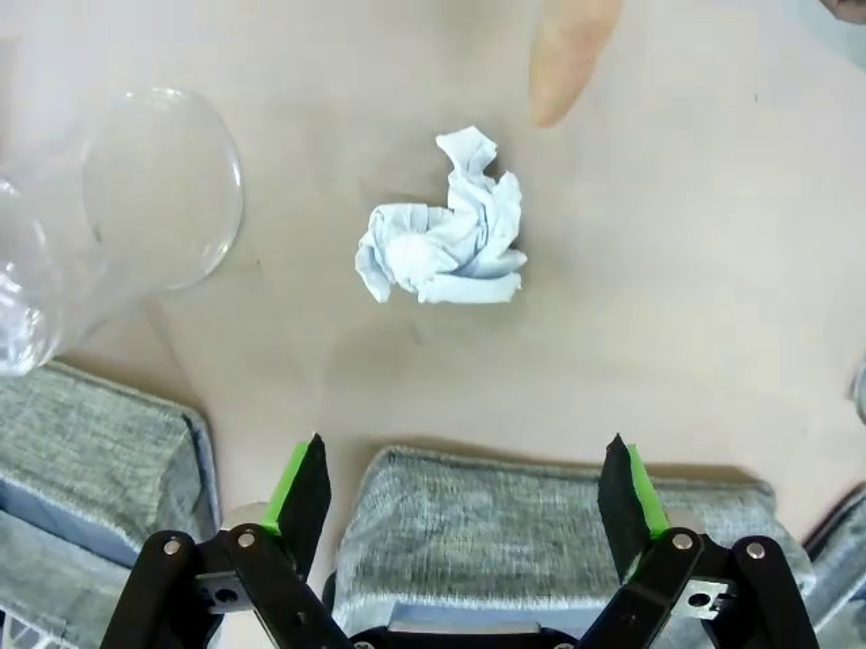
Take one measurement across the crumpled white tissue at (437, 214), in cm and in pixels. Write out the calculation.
True span ~ 6.0 cm
Edge pixels: (371, 214), (520, 214)
Span in pixels = 520 - 371 = 149 px
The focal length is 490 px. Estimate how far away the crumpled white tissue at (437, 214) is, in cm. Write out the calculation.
Depth = focal length * true span / span in pixels = 490 * 6.0 / 149 = 19.7 cm
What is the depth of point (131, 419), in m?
0.208
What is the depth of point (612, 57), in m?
0.177
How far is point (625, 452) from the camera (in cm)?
12.7
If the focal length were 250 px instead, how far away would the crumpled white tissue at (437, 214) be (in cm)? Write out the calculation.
Depth = focal length * true span / span in pixels = 250 * 6.0 / 149 = 10.1 cm
